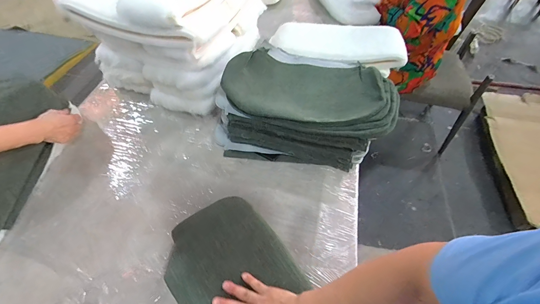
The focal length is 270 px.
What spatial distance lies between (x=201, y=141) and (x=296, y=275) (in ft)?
1.621

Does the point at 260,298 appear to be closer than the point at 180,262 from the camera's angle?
Yes

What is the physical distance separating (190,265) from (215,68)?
57.8 cm

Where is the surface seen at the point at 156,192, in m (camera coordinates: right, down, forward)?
(-0.320, 0.116, 0.759)

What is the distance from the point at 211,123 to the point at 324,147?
0.401m

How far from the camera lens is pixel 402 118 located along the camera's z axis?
189.3 cm

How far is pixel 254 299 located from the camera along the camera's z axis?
1.765 ft

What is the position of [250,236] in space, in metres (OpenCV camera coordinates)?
(-0.045, 0.197, 0.622)

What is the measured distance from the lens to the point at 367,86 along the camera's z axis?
0.766 m

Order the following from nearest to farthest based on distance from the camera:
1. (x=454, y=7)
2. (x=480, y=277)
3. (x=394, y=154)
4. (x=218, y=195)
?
(x=480, y=277), (x=218, y=195), (x=454, y=7), (x=394, y=154)

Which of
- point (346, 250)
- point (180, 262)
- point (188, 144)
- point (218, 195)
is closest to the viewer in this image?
point (180, 262)

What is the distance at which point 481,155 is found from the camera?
1.632 metres

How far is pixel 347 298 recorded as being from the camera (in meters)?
0.424

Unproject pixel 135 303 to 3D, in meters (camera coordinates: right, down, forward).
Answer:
(-0.296, 0.334, 0.589)

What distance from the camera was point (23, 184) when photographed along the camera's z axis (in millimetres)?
728

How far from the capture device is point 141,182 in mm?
782

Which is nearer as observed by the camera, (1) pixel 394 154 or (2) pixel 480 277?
(2) pixel 480 277

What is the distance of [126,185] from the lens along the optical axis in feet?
2.560

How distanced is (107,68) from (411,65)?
4.408 ft

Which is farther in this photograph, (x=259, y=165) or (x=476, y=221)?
(x=476, y=221)

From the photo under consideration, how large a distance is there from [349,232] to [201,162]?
0.470 metres

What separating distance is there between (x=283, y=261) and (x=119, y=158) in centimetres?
60.5

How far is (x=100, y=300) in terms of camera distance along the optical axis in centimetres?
59.6
